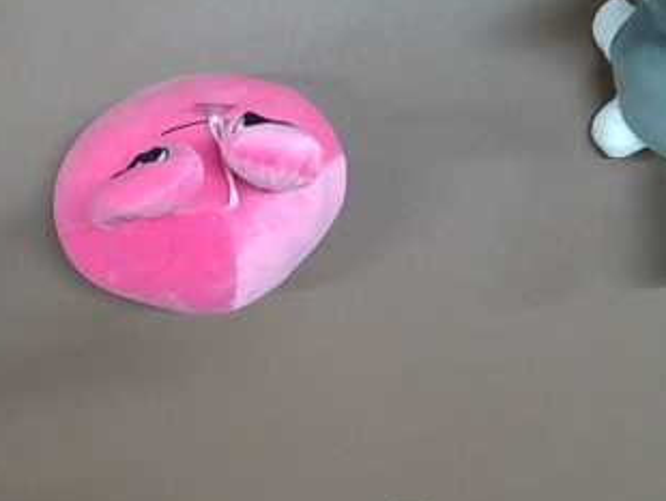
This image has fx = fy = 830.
1. Compared with the point at (95, 104), is the point at (551, 347) closer to the camera?
no
2. Compute the depth of the point at (439, 87) in camera coordinates. [inches] A rough figure will do.
about 24 in
3. Distance, the point at (366, 41) to the point at (559, 160) in inches? A rough figure will do.
about 7 in
4. Please estimate how far the point at (439, 87) lies from the point at (551, 347). [inches] A rough figure will do.
about 9 in
5. Estimate the distance between the camera and the point at (218, 491). [inches] A rough figure will do.
about 26 in
6. What distance separates the point at (555, 407) from the camera in inches? A rough figure will do.
about 27 in
7. What is the direct line distance between the point at (555, 407) and the point at (95, 104) in inches? A rough figure will do.
about 16 in
